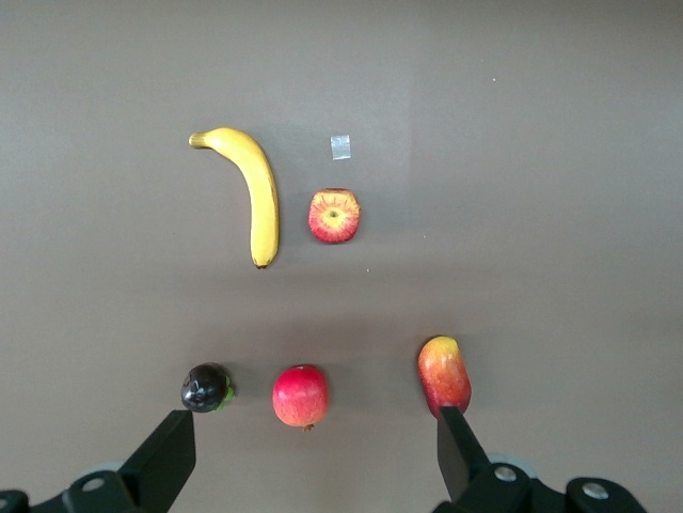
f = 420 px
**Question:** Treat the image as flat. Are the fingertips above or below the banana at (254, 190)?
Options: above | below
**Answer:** below

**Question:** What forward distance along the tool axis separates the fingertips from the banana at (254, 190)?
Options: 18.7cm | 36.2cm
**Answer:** 36.2cm

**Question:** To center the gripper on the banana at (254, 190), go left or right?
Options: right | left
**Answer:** left

